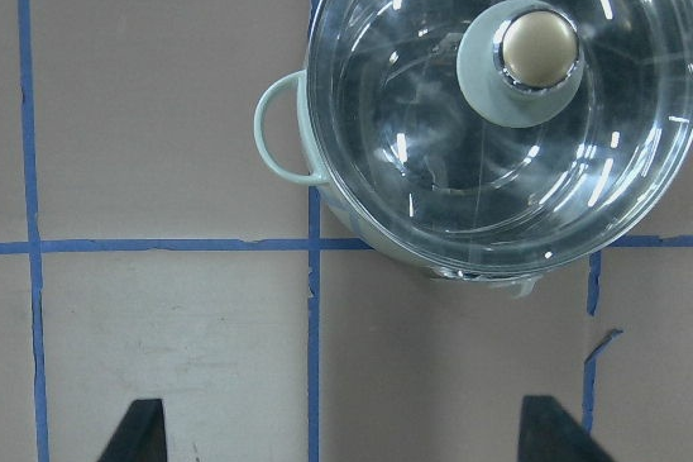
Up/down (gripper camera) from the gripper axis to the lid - up
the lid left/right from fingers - right by 9 cm
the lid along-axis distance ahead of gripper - 19 cm
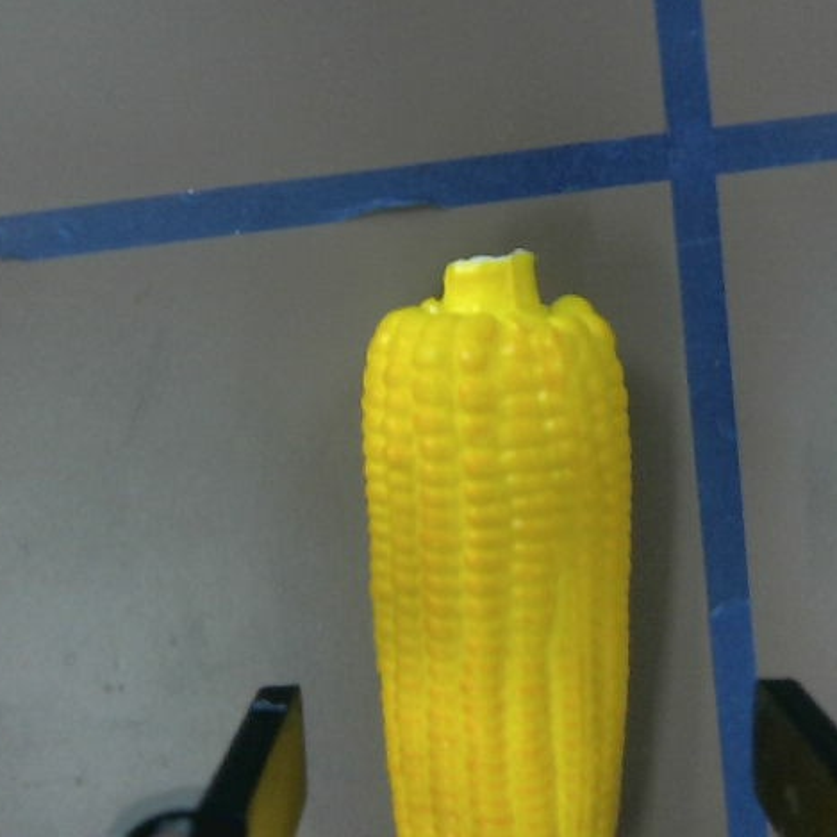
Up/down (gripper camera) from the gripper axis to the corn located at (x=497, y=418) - up
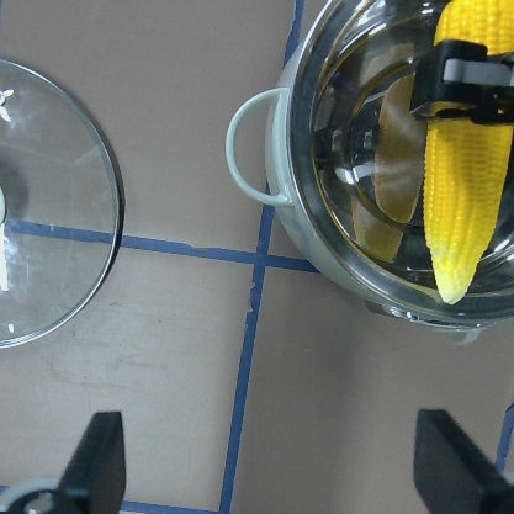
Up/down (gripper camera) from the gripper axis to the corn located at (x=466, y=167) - up
